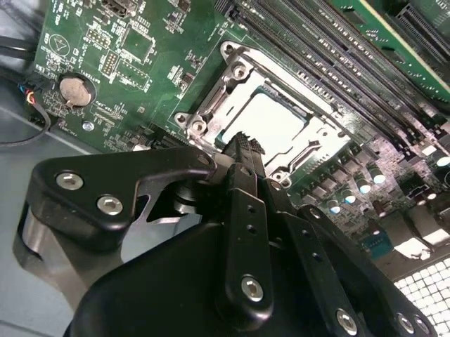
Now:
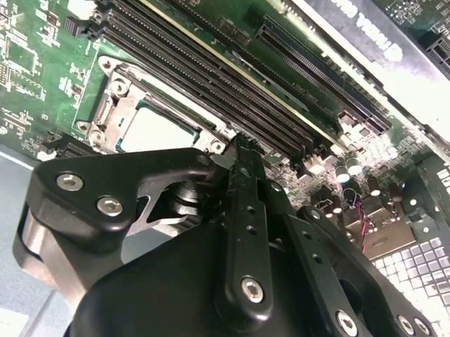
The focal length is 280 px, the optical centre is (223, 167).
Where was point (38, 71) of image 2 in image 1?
[150, 60]
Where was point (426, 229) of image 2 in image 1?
out of view
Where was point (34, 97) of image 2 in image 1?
[136, 88]
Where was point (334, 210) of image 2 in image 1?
[428, 197]
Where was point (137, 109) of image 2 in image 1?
[252, 96]
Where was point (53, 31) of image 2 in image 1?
[180, 17]
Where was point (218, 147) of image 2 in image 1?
[324, 134]
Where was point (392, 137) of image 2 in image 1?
out of view
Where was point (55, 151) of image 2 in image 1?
[151, 144]
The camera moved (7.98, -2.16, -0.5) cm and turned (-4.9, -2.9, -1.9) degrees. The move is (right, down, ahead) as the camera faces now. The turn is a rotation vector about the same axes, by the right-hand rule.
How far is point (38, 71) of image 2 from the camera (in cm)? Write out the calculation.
Same point in image 1: (150, 60)
Lens distortion: small
Without the rotation = (150, 60) rotated by (4.9, 2.9, 1.9) degrees = (167, 31)
Parallax in x = 167 - 38 = 129 px
Pixels from centre = 167 - 223 = -56 px
Depth = (focal length * move right - pixels from centre * move ahead) / parallax = (280 * 7.98 - (-56) * (-0.5)) / 129 = (2234.4 - 28) / 129 = 2206.4 / 129 = 17.1 cm
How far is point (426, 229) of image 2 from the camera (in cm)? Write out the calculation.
Same point in image 1: out of view, so can't triangulate
Estimated depth ~ 17.0 cm
